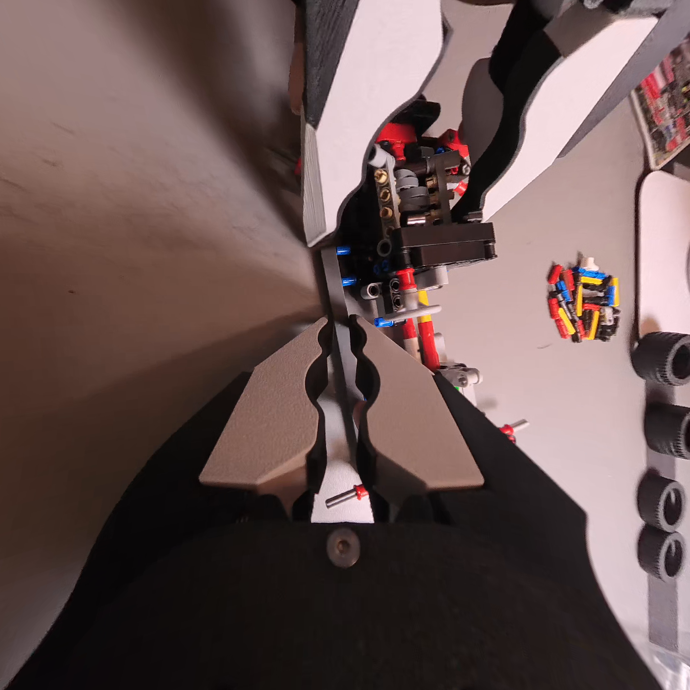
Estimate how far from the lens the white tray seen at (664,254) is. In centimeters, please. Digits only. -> 26.1
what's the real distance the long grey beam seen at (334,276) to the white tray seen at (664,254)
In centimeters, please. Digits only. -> 31.8
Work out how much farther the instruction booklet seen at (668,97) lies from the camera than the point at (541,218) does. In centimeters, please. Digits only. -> 5.5
